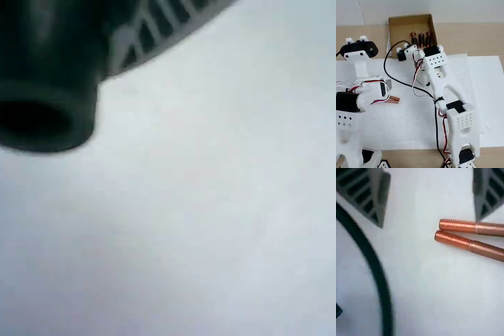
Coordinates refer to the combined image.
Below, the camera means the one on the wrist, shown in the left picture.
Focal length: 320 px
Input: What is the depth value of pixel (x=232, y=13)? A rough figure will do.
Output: 14 cm
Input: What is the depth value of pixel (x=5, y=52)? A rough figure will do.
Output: 6 cm
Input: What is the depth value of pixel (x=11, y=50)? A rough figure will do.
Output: 6 cm
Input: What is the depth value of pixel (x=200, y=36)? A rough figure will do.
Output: 15 cm
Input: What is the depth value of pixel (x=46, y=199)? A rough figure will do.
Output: 19 cm
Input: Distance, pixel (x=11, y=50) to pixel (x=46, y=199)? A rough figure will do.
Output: 14 cm
